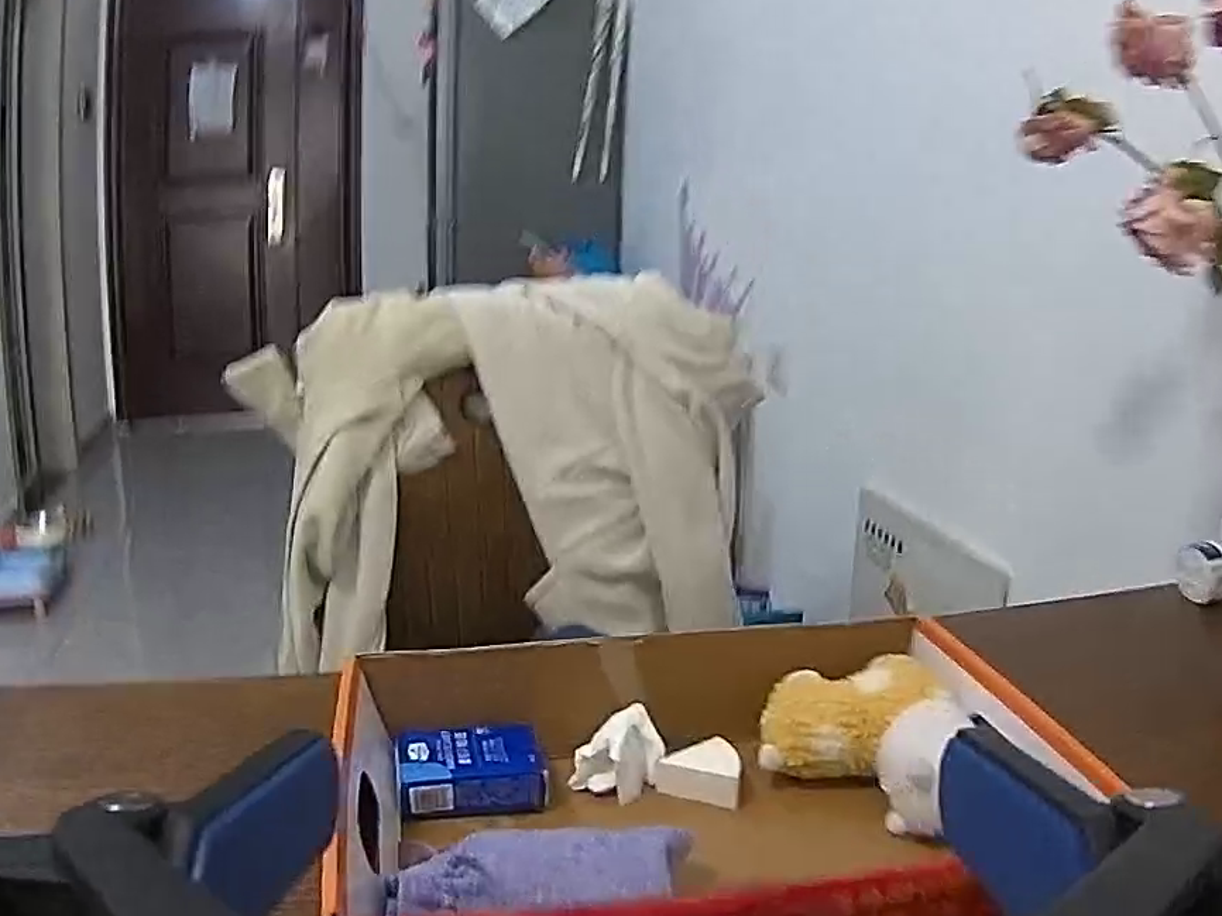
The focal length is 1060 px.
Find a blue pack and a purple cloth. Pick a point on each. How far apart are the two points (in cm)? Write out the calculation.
Blue pack: pixel (448, 767), depth ≈ 50.7 cm
Purple cloth: pixel (503, 870), depth ≈ 40.4 cm
Gap in the image plane ≈ 4.3 cm
Depth gap = 50.7 - 40.4 = 10.3 cm
Total distance = √(gap in the image plane² + depth gap²) = √(4.3² + 10.3²) = 11.2 cm
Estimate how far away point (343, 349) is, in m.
1.127
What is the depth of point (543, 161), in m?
2.991
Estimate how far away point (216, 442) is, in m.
4.179
